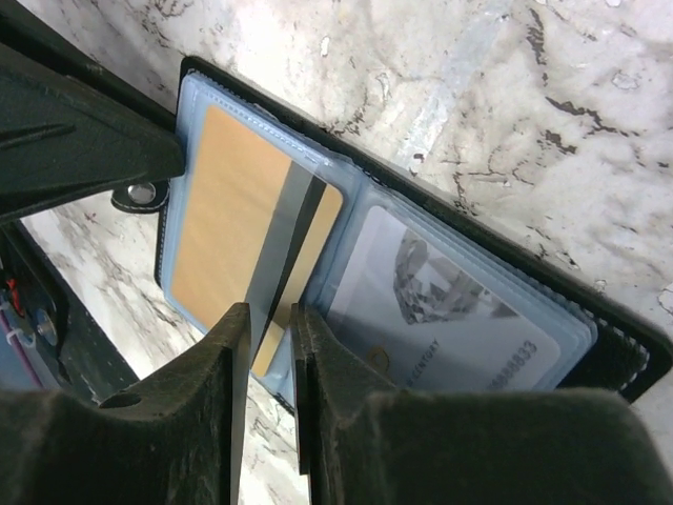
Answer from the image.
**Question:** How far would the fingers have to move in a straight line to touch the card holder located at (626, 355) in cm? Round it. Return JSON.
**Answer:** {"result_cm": 9}

